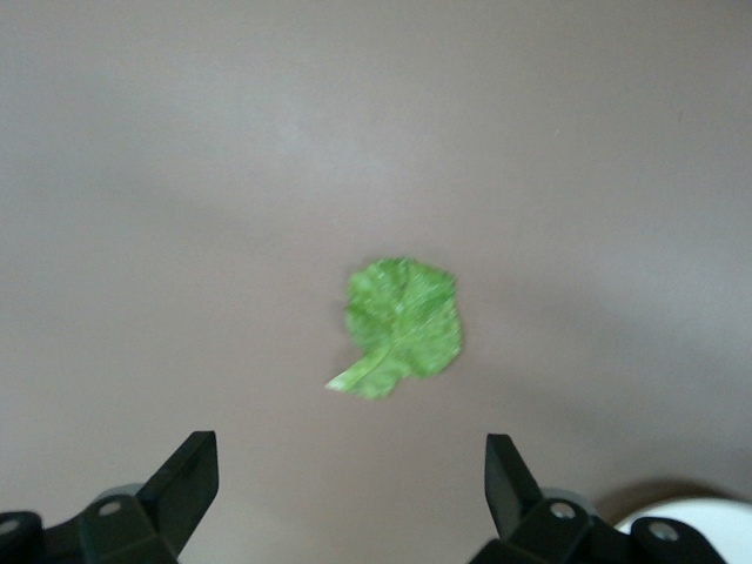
The lettuce at x=402, y=324 lies to the gripper's right.
The gripper's remaining advance to be level with the lettuce at x=402, y=324 is 30.0 centimeters.
